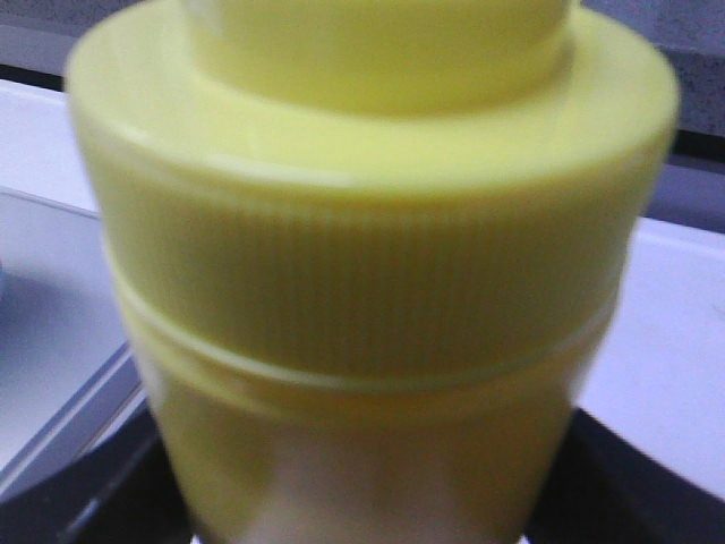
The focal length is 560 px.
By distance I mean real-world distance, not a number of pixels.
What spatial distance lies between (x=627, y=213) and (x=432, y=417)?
0.323 feet

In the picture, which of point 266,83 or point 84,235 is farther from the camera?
point 84,235

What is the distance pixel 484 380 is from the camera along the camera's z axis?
66 millimetres

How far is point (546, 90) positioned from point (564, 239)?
2.4 cm

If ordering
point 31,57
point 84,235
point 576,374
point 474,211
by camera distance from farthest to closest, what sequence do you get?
1. point 31,57
2. point 84,235
3. point 576,374
4. point 474,211

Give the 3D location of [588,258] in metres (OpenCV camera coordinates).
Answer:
(0.042, 0.000, 0.102)

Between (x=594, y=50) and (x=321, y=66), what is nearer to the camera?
(x=321, y=66)

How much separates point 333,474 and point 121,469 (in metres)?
0.03

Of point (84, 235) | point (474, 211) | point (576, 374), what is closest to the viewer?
point (474, 211)

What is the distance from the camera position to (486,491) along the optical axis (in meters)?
0.07

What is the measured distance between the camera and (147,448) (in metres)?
0.07

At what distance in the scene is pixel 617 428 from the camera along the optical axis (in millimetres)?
212

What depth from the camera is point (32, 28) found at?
42.3 centimetres

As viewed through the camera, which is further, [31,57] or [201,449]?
[31,57]

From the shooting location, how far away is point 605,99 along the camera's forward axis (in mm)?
134

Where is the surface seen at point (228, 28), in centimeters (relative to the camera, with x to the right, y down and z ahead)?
(-1.6, -2.8, 6.8)

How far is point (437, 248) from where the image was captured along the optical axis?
0.184 feet

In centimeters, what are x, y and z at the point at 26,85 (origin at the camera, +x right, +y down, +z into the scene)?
(-27.2, -14.2, 45.9)

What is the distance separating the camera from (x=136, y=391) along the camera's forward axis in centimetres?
19.5

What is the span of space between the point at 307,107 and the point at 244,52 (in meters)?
0.01

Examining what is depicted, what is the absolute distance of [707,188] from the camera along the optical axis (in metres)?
0.31

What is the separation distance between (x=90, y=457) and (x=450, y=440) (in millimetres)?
43

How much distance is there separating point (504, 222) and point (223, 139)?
32 mm
